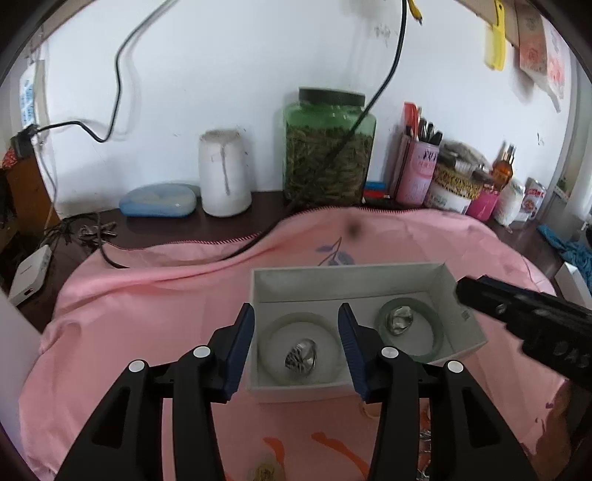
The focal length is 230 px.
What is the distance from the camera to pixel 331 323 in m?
0.191

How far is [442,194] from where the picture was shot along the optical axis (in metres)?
0.322

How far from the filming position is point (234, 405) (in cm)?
13.5

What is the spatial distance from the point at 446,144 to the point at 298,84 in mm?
278

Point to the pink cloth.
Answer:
(148, 306)

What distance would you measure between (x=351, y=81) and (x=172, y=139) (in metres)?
0.284

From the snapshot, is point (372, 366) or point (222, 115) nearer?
point (372, 366)

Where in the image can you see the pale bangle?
(300, 346)

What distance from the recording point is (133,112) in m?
0.233

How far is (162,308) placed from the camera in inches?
7.48

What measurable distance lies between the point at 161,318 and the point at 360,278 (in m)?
0.189

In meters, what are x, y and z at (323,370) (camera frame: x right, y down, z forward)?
(0.021, 0.093, 0.161)

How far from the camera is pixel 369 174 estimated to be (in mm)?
374

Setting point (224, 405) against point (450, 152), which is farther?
point (450, 152)

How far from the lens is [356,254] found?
0.261m

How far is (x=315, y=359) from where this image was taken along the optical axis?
163 mm

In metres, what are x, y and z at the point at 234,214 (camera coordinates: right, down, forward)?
(-0.089, -0.053, 0.312)

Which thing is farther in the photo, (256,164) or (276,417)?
(256,164)

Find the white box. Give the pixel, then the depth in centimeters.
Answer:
(348, 282), 19.5 centimeters

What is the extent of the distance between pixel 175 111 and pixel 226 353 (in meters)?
0.340
